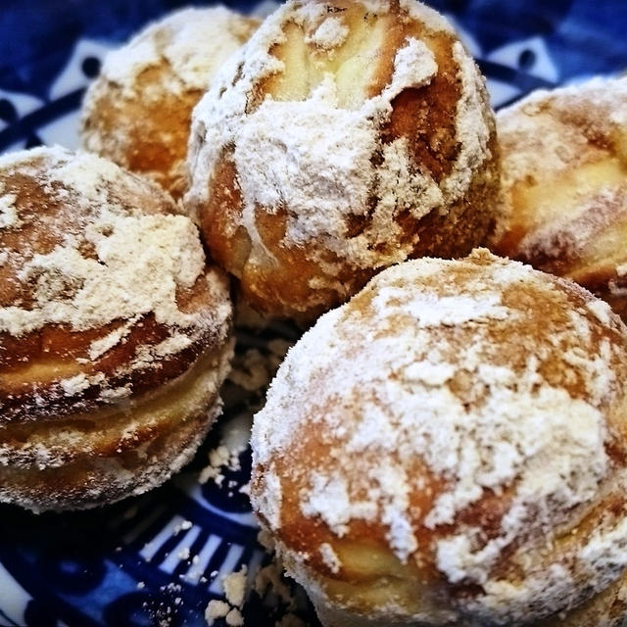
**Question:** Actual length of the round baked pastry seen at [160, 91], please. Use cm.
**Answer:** 4.2cm

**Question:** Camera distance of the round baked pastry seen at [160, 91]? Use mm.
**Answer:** 278mm

